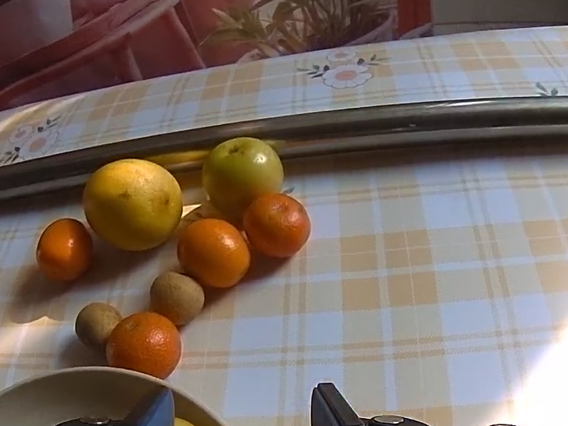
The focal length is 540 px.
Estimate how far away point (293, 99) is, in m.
0.387
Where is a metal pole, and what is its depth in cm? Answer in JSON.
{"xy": [409, 122], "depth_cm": 30.4}
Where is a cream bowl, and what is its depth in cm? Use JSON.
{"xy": [31, 399], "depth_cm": 24.8}
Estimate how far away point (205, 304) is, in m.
0.288
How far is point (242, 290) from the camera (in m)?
0.288
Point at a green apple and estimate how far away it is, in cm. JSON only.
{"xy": [241, 174], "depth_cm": 29.2}
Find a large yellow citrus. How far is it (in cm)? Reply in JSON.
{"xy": [132, 204], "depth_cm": 28.6}
